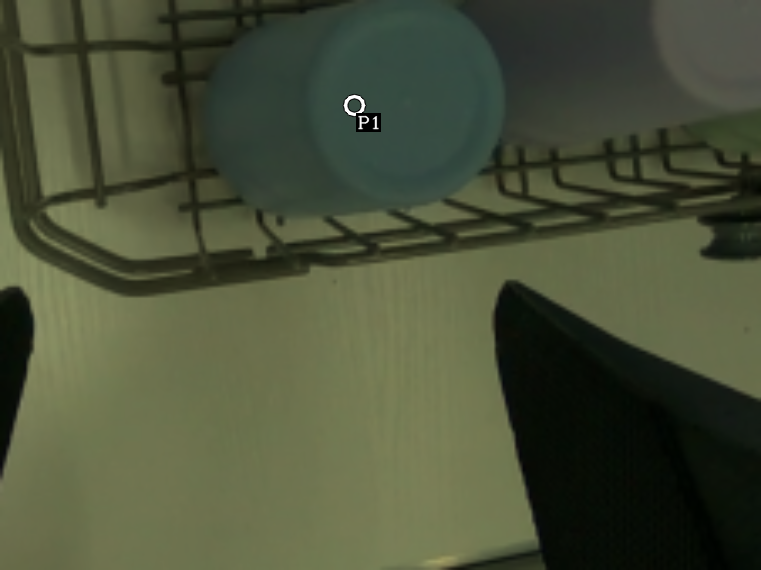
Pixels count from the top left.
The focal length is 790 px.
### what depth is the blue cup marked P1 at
Approx. 8.5 inches.

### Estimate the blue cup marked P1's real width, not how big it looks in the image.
Approx. 2.3 inches.

